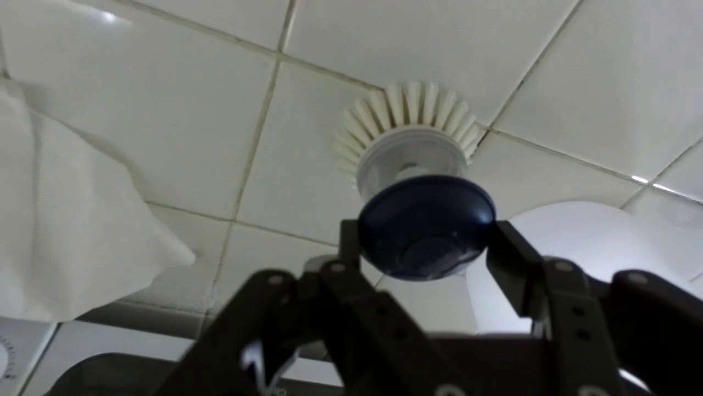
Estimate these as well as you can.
Give a pixel on a scrub brush, and its distance along the optical axis in inches.
(415, 159), 7.0 inches
From this vantage point, how far off is the spot at (495, 51)? In inches, please.
7.1
closer to camera: the spot at (479, 296) or the spot at (161, 151)?
spot at (161, 151)
